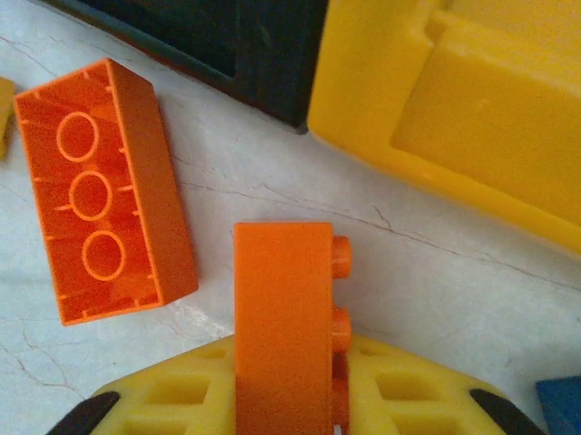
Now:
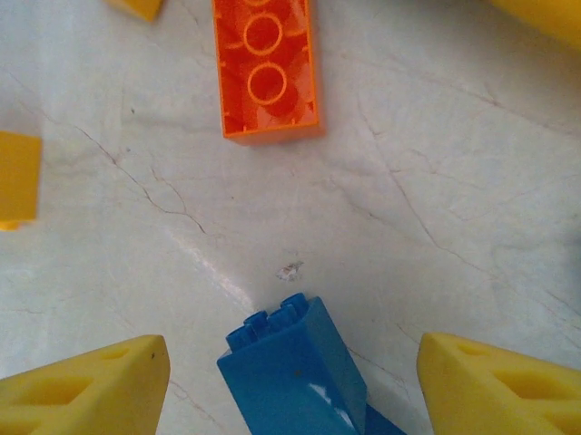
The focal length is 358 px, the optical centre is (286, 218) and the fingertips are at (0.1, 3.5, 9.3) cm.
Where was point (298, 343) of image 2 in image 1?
out of view
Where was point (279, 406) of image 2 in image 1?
out of view
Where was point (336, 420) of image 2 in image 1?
out of view
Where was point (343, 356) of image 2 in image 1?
out of view
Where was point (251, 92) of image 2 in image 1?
[87, 266]
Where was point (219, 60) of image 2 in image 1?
[45, 233]
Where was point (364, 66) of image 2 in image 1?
[234, 198]
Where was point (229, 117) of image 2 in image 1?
[66, 300]
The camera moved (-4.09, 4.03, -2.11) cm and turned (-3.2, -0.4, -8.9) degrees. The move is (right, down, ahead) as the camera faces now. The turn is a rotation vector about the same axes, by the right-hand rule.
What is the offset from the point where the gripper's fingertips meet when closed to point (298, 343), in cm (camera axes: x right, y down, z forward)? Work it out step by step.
Match in image 1: out of view, so can't triangulate
Estimated depth ≈ 10.4 cm
Right of the camera = (x - centre x) * depth / focal length = (298 - 286) * 10.4 / 358 = 0.3 cm
Down from the camera = (y - centre y) * depth / focal length = (343 - 218) * 10.4 / 358 = 3.6 cm
Offset = (right, down, depth) - fingertips = (0.3, 3.6, 10.4) - (0.1, 3.5, 9.3) = (0.2, 0.1, 1.1) cm
Between the fingers? maybe
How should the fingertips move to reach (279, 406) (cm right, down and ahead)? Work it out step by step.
Match in image 1: out of view, so can't triangulate
Estimated depth ≈ 10.6 cm
Right of the camera = (x - centre x) * depth / focal length = (279 - 286) * 10.6 / 358 = -0.2 cm
Down from the camera = (y - centre y) * depth / focal length = (406 - 218) * 10.6 / 358 = 5.6 cm
Offset = (right, down, depth) - fingertips = (-0.2, 5.6, 10.6) - (0.1, 3.5, 9.3) = (-0.3, 2.1, 1.3) cm
Between the fingers? no
